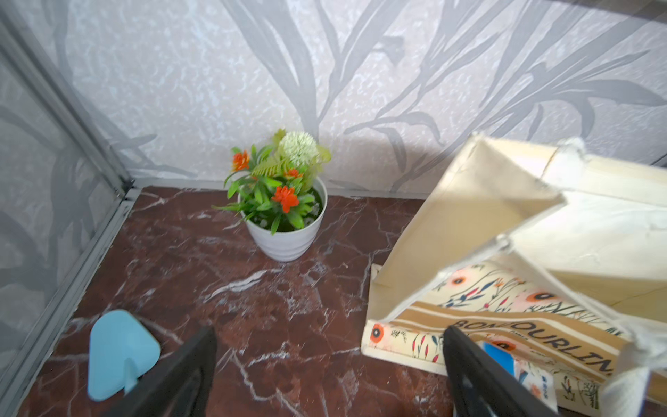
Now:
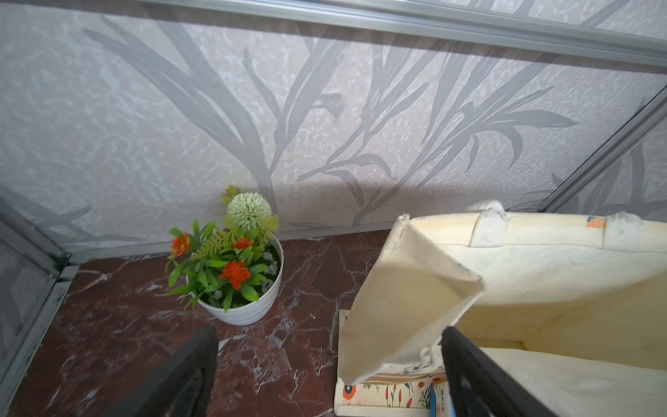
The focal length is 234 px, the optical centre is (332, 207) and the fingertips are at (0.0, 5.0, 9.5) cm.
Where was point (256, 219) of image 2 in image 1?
[305, 157]
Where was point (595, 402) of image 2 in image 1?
out of view
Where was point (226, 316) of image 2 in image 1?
[271, 242]
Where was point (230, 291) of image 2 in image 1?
[278, 214]
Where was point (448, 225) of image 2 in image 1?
[521, 153]
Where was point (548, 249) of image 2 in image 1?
[627, 206]
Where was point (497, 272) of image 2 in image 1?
[561, 223]
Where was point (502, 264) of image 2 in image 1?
[569, 214]
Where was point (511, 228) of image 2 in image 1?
[589, 172]
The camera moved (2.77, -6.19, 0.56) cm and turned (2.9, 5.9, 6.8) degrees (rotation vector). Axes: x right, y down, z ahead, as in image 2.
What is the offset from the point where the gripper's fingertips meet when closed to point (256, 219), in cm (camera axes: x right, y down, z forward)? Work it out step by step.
Same point in image 1: (305, 157)
Lens distortion: small, but non-square pixels can throw off triangulation
Estimated depth ≈ 33.6 cm
Right of the camera ≈ -10.8 cm
Down from the camera ≈ 1.6 cm
Offset = (right, down, depth) - fingertips = (-10.8, 1.6, 33.6) - (0.0, 5.0, 9.5) = (-10.8, -3.4, 24.1) cm
Between the fingers? no
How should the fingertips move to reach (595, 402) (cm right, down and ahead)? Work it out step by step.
Same point in image 1: out of view, so can't triangulate
Estimated depth ≈ 16.8 cm
Right of the camera ≈ 19.0 cm
Down from the camera ≈ 13.2 cm
Offset = (right, down, depth) - fingertips = (19.0, 13.2, 16.8) - (0.0, 5.0, 9.5) = (19.0, 8.2, 7.3) cm
Between the fingers? no
